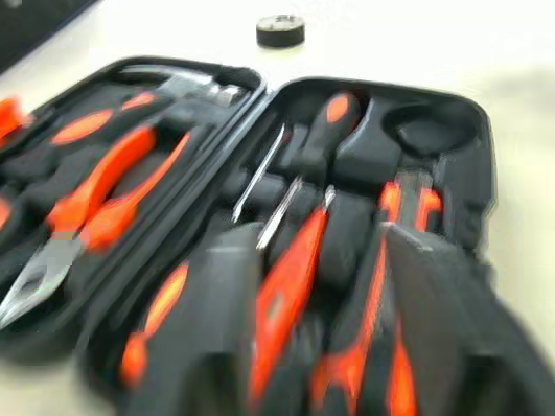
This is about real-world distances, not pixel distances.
The distance from point <456, 207> to point <540, 79> is 18 cm.
Of point <222, 139> and point <254, 18>, nearest the camera position is point <222, 139>.
In the comparison between point <456, 207> and point <123, 391>, the closer to the camera is point <123, 391>.
The z-distance from the camera to point <540, 79> is 30 cm.
